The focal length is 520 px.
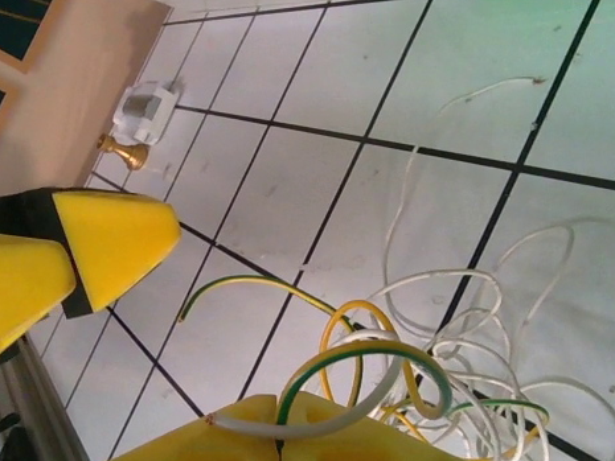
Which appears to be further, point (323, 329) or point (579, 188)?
point (323, 329)

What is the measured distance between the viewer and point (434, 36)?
0.311 metres

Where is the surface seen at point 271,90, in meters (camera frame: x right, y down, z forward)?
(-0.028, -0.110, 0.408)

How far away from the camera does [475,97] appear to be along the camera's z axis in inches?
10.86

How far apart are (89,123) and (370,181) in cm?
50.3

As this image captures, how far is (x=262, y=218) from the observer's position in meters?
0.360

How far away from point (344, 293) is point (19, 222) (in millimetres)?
167

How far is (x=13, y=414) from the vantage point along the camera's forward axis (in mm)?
495

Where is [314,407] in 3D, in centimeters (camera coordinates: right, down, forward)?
(0.1, 2.8, 8.4)

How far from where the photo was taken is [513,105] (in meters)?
0.260

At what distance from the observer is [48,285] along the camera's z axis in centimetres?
14.2

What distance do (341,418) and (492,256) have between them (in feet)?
0.591

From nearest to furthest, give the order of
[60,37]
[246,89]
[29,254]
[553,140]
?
[29,254], [553,140], [246,89], [60,37]

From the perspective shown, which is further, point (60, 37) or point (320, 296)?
point (60, 37)

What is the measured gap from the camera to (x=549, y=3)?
0.872ft

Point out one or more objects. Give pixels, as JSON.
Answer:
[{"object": "cables", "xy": [492, 370]}]

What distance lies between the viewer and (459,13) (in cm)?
30.3

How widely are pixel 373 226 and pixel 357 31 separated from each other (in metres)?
0.152
